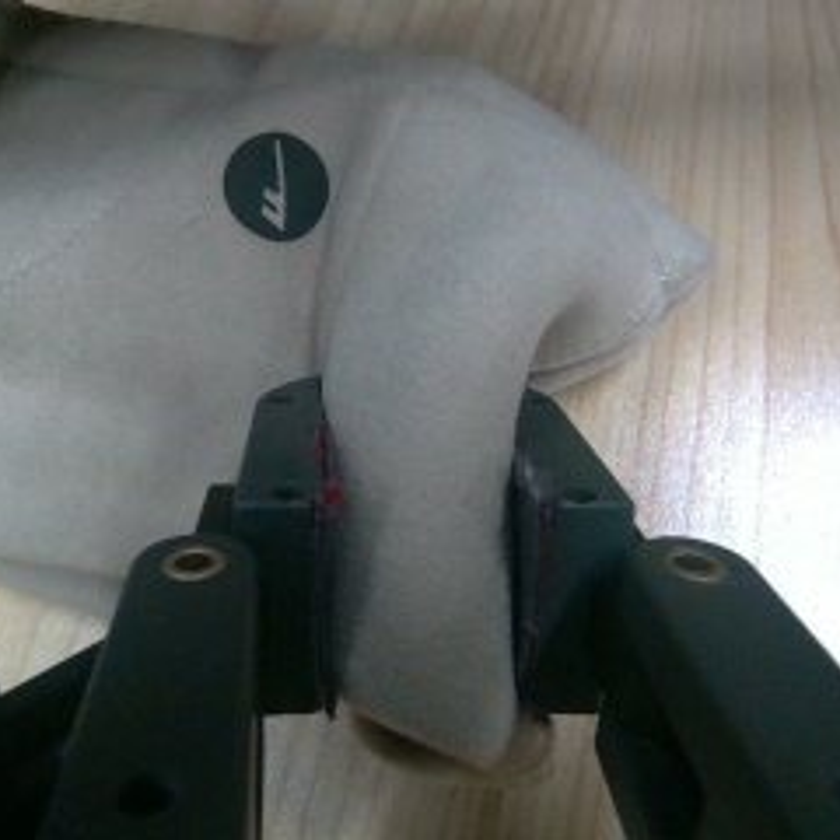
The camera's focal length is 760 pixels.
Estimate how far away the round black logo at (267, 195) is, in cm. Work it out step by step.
Real size ≈ 1.5 cm
Endpoints: (242, 221), (311, 152)
Size in pixels = √((311 - 242)² + (221 - 152)²) = 98 px
Depth = focal length × real size / size in pixels = 760 × 1.5 / 98 = 11.6 cm
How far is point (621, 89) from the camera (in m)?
0.135
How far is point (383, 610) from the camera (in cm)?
8.2
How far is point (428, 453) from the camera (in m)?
0.083
